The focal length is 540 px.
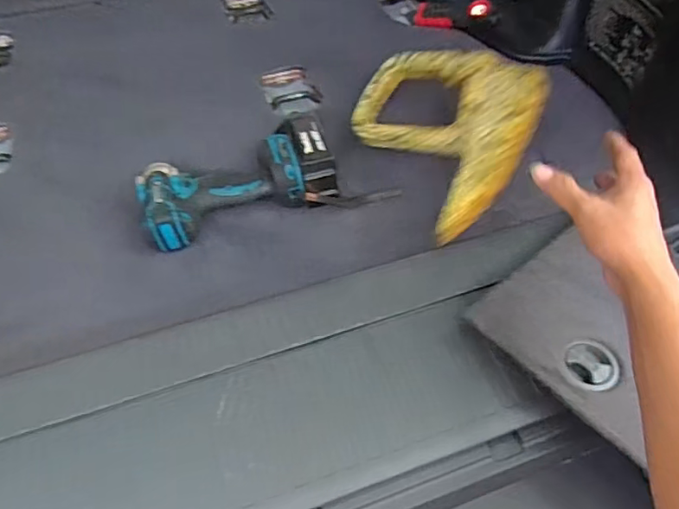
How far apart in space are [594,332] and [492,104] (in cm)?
32.2

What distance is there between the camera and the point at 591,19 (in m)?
0.86

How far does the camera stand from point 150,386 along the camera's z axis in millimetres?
576

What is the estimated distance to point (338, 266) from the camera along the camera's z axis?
708 millimetres

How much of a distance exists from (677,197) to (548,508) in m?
0.47

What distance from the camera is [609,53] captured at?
839mm

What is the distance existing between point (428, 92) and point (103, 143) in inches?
19.68

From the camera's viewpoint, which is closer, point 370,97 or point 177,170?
point 177,170

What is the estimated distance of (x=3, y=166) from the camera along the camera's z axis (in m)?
0.83

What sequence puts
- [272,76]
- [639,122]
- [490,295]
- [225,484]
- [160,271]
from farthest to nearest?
[272,76] → [639,122] → [160,271] → [490,295] → [225,484]

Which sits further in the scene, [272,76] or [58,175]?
[272,76]

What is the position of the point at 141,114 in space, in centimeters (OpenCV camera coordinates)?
(-31.3, -22.0, 91.0)

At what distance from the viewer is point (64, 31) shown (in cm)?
107.9

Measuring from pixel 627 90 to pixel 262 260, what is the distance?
60.1 centimetres

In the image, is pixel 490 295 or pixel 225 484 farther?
pixel 490 295

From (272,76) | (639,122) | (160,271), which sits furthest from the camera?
(272,76)

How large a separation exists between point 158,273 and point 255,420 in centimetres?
23.9

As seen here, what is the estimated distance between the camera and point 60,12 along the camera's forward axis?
1.11 metres

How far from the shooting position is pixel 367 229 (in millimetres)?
705

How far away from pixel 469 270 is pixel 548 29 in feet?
1.72

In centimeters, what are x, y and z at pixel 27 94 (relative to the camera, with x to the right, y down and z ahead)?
(-51.5, -26.2, 96.3)

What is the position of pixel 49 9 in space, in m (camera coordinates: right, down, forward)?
(-0.546, -0.460, 1.110)

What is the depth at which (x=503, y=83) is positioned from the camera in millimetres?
700
